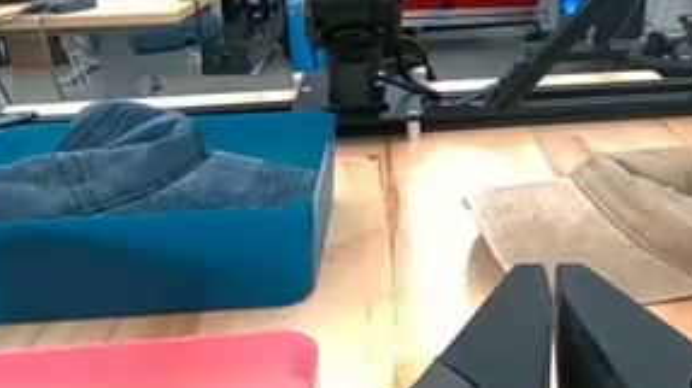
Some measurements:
distance camera the surface at (x=483, y=259)
A rough figure will do. Roughly 0.53 meters
depth from camera for the dark denim hat @ (x=138, y=143)
A rough figure will do. Roughly 0.56 meters
How far from the camera would you say the surface at (x=244, y=177) is? A rough figure will do. Roughly 0.55 meters
Do you think the surface at (x=485, y=268) or the surface at (x=575, y=114) is closer to the camera? The surface at (x=485, y=268)
